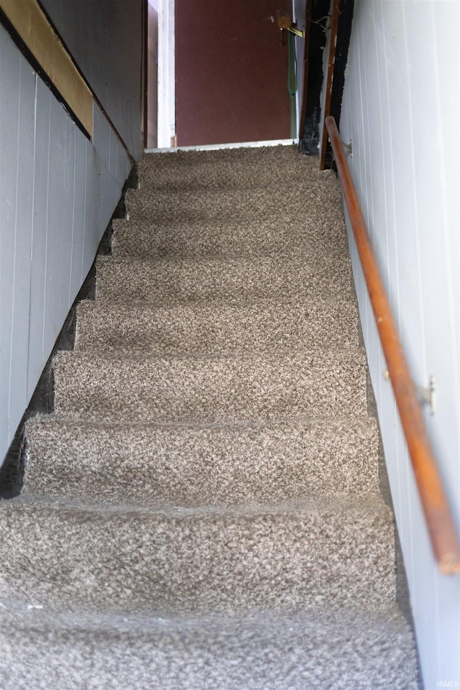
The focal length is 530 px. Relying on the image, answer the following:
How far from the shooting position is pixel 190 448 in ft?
4.92

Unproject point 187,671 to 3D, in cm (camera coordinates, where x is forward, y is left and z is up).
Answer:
(104, 8, -64)

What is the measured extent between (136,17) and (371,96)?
8.12 feet

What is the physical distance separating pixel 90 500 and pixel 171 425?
310mm

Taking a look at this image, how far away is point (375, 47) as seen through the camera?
1567 millimetres

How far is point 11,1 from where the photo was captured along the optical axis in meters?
1.61

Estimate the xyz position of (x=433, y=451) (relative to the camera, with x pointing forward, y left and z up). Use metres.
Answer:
(0.91, -0.35, -0.18)

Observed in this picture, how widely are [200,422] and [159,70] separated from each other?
12.9ft

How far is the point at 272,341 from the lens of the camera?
75.7 inches

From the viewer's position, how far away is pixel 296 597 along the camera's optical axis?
1243mm

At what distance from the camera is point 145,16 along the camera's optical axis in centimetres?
367

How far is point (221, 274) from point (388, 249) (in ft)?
3.13

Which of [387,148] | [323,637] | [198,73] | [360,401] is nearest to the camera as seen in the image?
[323,637]

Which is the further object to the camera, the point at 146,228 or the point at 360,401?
the point at 146,228

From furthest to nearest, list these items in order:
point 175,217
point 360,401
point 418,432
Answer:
point 175,217
point 360,401
point 418,432

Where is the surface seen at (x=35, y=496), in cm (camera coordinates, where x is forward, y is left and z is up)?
(153, 56, -44)

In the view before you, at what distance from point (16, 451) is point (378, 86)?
1495 millimetres

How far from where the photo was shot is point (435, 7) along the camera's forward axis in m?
0.92

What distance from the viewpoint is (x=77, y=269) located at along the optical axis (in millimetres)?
2160

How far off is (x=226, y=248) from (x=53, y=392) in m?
1.04

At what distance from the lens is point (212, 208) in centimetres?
264

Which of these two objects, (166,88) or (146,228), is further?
(166,88)

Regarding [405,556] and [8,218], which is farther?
[8,218]
